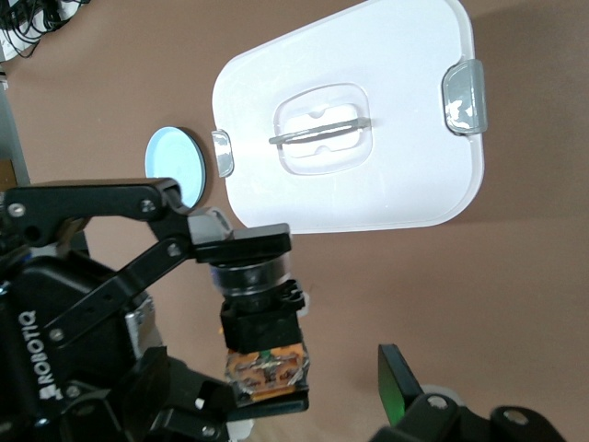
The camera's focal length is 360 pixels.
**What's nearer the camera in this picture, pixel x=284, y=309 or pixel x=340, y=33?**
The closer one is pixel x=284, y=309.

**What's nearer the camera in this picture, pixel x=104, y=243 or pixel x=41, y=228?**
The closer one is pixel x=41, y=228.

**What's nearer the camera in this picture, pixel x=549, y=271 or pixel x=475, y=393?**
The closer one is pixel x=549, y=271.

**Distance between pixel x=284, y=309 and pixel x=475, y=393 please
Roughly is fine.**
Roughly 19 inches in a straight line.

